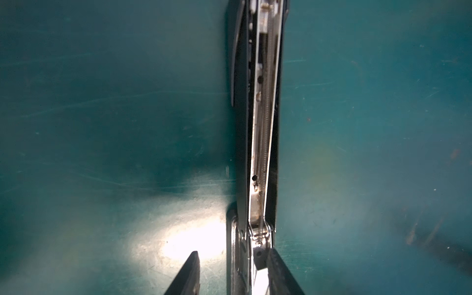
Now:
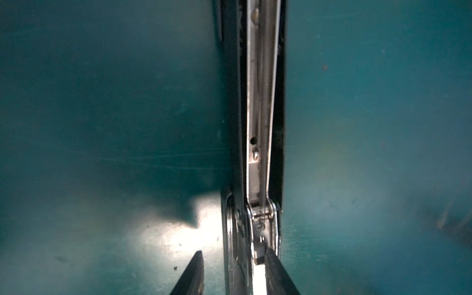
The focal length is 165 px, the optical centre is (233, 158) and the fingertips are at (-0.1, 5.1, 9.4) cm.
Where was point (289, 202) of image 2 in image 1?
[281, 222]
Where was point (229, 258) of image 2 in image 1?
[232, 269]
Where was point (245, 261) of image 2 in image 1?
[246, 272]
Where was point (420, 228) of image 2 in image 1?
[391, 244]
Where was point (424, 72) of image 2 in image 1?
[385, 121]
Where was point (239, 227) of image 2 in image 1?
[241, 243]
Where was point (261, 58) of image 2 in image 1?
[262, 122]
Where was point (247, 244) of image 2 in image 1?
[248, 258]
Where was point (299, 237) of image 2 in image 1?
[289, 251]
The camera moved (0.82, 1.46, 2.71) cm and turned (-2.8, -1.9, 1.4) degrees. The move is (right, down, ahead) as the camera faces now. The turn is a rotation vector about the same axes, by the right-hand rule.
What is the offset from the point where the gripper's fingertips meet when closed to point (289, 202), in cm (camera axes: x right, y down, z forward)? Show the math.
Same point in image 1: (281, 222)
Lens distortion: small, but non-square pixels can throw off triangulation
Depth: about 12.1 cm
Right of the camera: about 4.1 cm
Down from the camera: about 3.0 cm
From the fingertips = (right, down, depth) - fingertips = (4.1, 3.0, 12.1) - (-0.1, 5.1, 9.4) = (4.2, -2.1, 2.7) cm
Between the fingers? no
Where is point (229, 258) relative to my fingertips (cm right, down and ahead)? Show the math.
Same point in image 1: (232, 269)
Lens distortion: small
Without the rotation = (232, 269) rotated by (2.8, 1.9, -1.4) degrees = (240, 258)
Disparity in x = 240 - 229 = 11 px
Pixels from centre = 240 - 233 = 7 px
Depth = (focal length * move right - pixels from centre * move ahead) / disparity = (165 * 0.82 - 7 * 2.71) / 11 = (135.3 - 18.97) / 11 = 116.33 / 11 = 10.6 cm
Right of the camera: about -0.2 cm
Down from the camera: about 6.1 cm
From the fingertips = (right, down, depth) - fingertips = (-0.2, 6.1, 10.6) - (-0.1, 5.1, 9.4) = (-0.1, 1.0, 1.2) cm
Between the fingers? maybe
